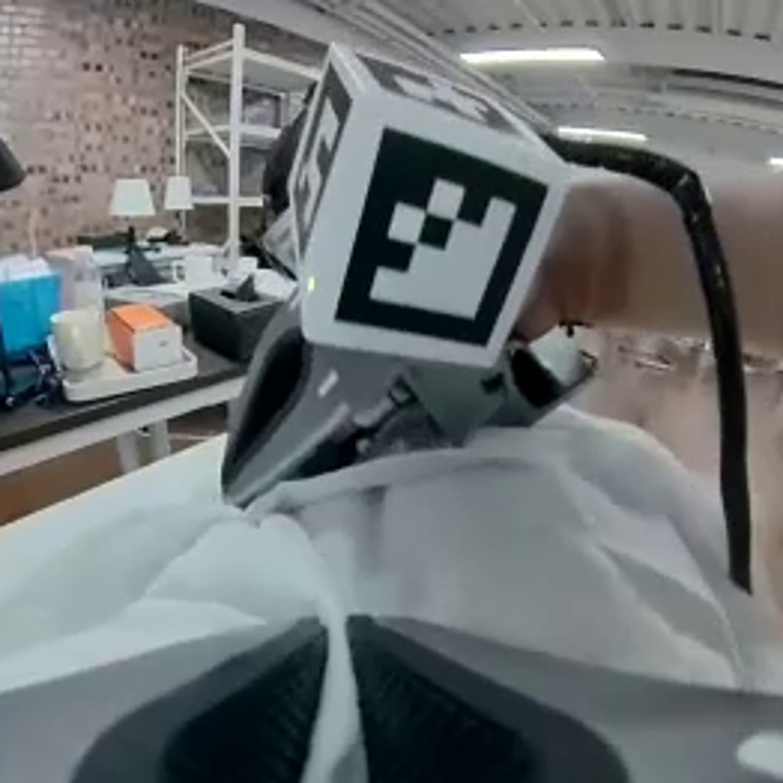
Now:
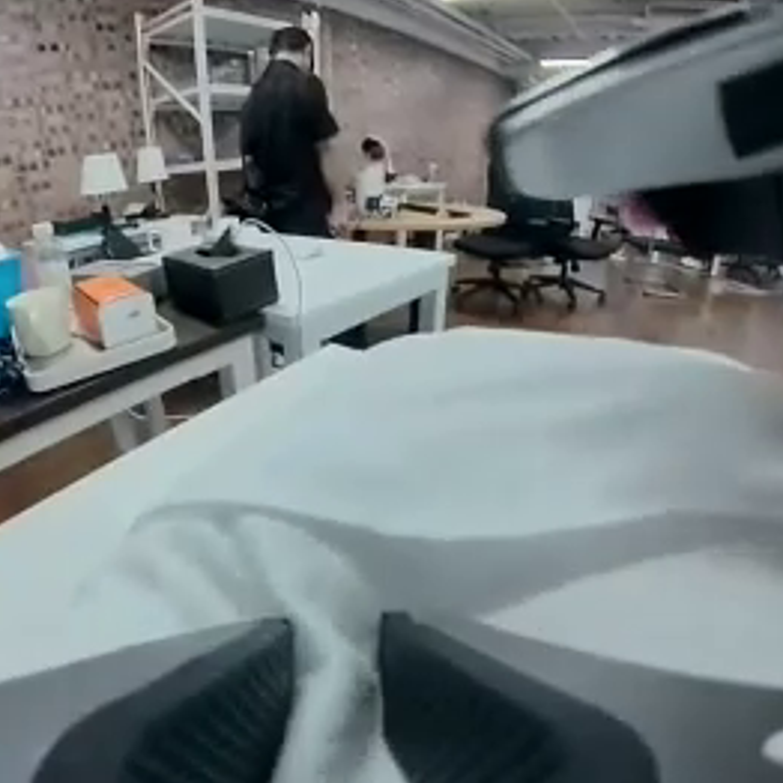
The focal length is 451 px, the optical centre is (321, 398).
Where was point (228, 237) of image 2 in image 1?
[251, 283]
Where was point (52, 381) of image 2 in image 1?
[86, 393]
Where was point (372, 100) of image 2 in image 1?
hidden
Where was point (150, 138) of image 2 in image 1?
[180, 168]
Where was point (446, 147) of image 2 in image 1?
hidden
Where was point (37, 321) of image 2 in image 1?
[78, 337]
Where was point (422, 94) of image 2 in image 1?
hidden
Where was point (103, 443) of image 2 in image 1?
[107, 455]
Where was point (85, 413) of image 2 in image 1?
[107, 426]
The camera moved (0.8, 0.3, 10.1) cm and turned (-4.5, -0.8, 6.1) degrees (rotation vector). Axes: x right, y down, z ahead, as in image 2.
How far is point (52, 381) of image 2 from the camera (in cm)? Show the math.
Same point in image 1: (86, 393)
Lens distortion: too large to triangulate
Depth by eye ≈ 55.3 cm
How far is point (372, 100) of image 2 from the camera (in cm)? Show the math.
Same point in image 1: hidden, so can't triangulate
Depth by eye ≈ 383.2 cm
